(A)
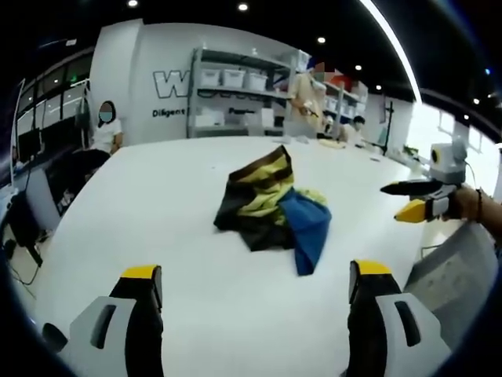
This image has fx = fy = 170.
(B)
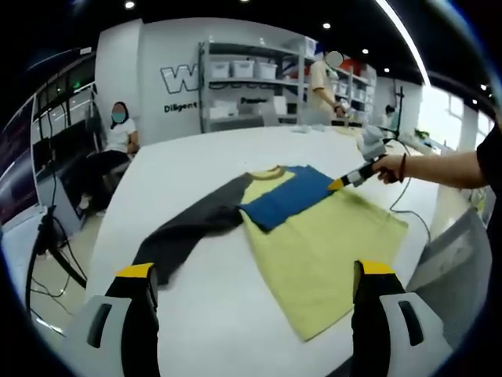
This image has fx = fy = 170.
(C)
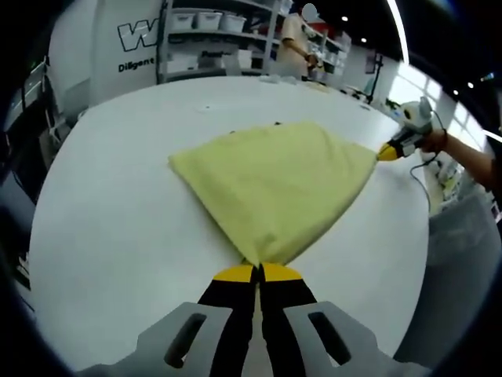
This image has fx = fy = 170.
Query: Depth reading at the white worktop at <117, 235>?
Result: 12.9 centimetres.
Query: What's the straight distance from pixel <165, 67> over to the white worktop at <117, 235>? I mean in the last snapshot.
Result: 195.9 centimetres.
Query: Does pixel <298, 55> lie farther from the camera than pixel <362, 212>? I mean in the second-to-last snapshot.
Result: Yes.
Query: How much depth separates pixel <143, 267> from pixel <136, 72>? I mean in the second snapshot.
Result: 131.9 centimetres.
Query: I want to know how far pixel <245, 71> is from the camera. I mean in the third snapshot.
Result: 194.9 centimetres.
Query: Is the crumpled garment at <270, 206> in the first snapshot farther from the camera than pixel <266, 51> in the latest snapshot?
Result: No.
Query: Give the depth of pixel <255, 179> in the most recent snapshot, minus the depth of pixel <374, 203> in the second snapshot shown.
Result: -17.6 centimetres.
